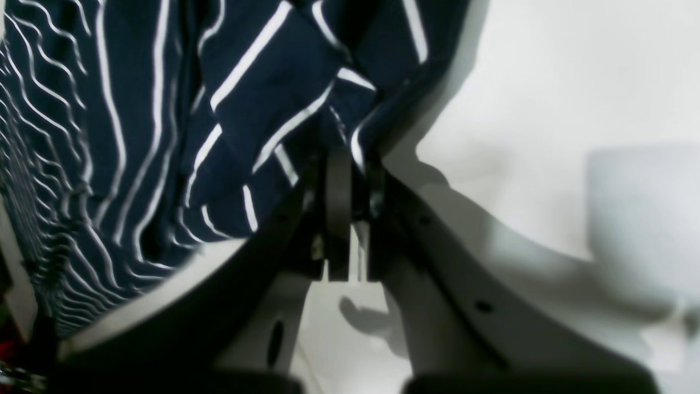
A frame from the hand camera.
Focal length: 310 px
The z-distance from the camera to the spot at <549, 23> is 7.8 centimetres.
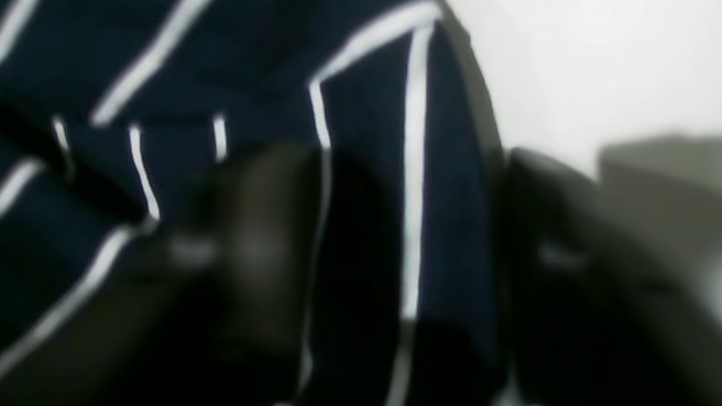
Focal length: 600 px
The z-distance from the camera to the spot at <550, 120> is 10.8 centimetres.
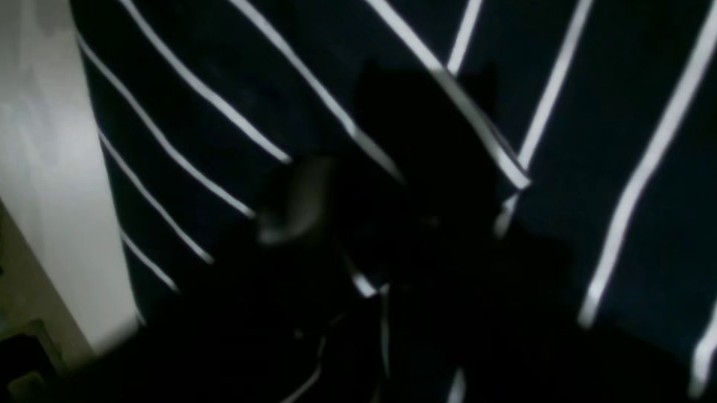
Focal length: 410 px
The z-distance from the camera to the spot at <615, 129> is 10.3 centimetres.
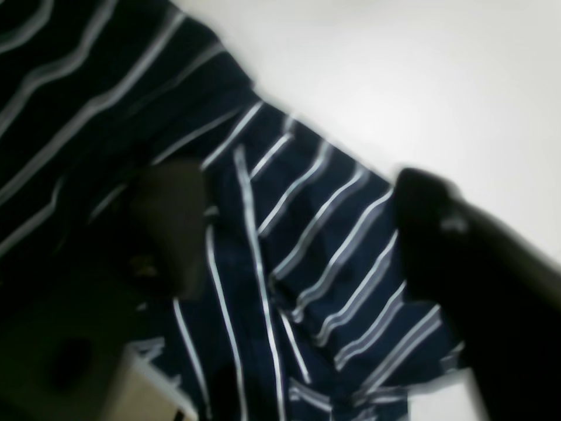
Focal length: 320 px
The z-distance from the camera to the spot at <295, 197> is 17.4 centimetres.
